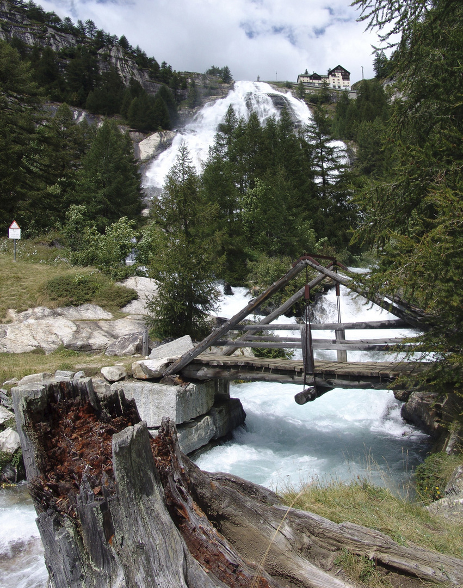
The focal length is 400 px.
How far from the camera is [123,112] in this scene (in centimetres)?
6519

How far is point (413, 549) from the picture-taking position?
295 cm

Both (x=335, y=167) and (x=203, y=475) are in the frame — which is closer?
(x=203, y=475)

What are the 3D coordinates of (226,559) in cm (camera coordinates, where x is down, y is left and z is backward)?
(162, 3, -242)

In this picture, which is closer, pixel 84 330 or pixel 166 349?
pixel 166 349

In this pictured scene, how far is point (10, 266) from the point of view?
18.0m

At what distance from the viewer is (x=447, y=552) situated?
3.21 m

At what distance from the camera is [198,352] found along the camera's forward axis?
905cm

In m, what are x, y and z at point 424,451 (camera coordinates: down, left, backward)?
(3.42, -4.19, -8.60)

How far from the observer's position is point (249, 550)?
2.81 m

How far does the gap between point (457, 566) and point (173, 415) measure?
6680 millimetres

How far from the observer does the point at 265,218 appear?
27609 millimetres

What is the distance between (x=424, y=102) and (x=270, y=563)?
9.27 metres

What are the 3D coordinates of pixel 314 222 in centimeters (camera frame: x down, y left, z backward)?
(-586, -677, -3244)

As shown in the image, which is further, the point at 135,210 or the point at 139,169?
the point at 139,169

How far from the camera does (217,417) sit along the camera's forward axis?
32.3 ft

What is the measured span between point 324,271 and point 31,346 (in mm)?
9472

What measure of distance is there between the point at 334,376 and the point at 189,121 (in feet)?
220

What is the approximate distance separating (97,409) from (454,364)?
17.3 feet

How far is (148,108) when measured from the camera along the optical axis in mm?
62781

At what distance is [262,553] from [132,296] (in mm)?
14822

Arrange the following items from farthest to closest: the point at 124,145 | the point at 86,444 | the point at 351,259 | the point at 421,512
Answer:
the point at 124,145
the point at 351,259
the point at 421,512
the point at 86,444

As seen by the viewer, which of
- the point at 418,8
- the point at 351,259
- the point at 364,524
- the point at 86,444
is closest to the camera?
the point at 86,444
